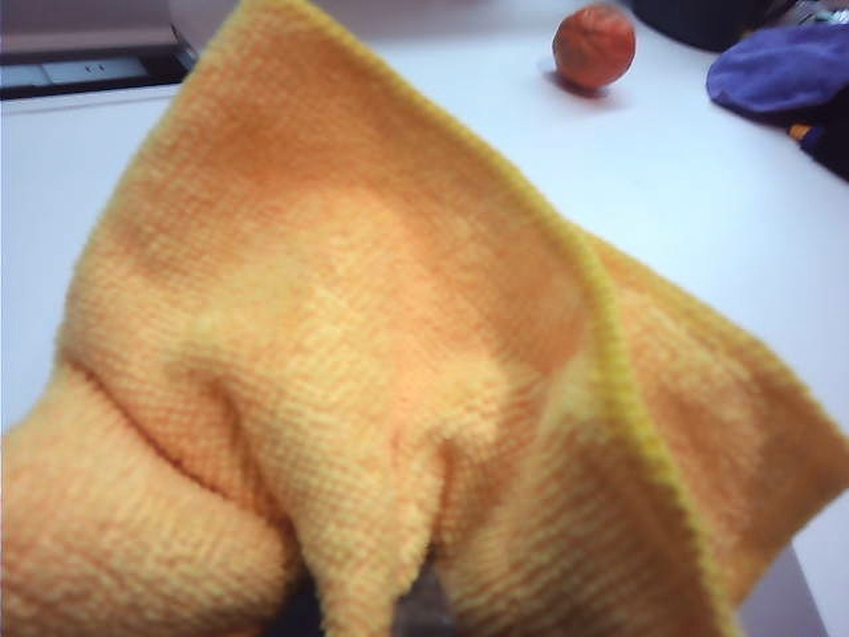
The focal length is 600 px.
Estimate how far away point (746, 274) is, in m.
0.46
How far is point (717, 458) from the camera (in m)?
0.10
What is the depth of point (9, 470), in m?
0.09
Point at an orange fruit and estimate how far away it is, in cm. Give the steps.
Location: (593, 45)
Opposite edges: (552, 50), (634, 50)
Apparent size = 634 - 552 = 82 px
True size ≈ 7.8 cm
Depth = focal length · true size / apparent size = 600 · 7.8 / 82 = 57.1 cm
